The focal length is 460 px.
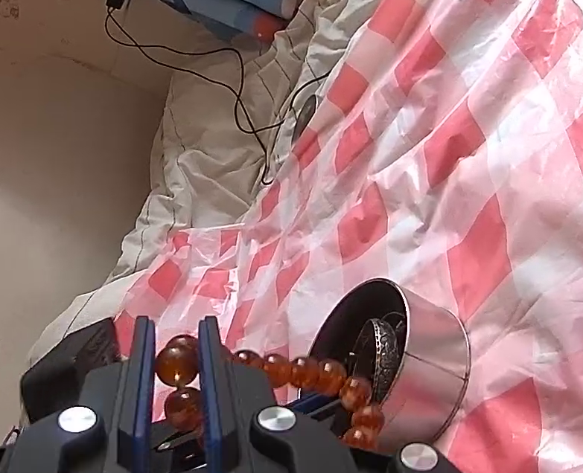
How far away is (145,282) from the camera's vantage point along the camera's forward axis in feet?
2.095

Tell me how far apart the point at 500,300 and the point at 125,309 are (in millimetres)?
520

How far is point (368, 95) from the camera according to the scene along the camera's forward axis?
1.540 feet

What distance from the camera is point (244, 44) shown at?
0.899 metres

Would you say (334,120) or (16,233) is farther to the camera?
(16,233)

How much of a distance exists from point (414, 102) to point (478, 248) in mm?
173

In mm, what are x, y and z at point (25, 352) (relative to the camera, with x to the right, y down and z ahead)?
(-523, 243, 791)

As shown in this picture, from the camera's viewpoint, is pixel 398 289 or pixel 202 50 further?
pixel 202 50

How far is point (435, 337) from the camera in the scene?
0.227m

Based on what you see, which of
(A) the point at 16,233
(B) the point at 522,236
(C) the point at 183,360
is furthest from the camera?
(A) the point at 16,233

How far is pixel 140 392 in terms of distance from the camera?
86 mm

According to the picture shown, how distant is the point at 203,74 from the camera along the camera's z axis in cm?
90.4

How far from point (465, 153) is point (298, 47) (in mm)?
583

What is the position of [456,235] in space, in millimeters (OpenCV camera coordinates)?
(105, 0, 277)

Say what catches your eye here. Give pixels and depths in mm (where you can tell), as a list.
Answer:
- amber bead bracelet (177, 365)
- tin (435, 361): 218 mm
- black cable (234, 83)

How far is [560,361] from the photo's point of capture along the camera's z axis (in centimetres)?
16.2

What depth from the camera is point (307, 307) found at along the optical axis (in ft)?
1.303

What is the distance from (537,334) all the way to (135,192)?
1.050 meters
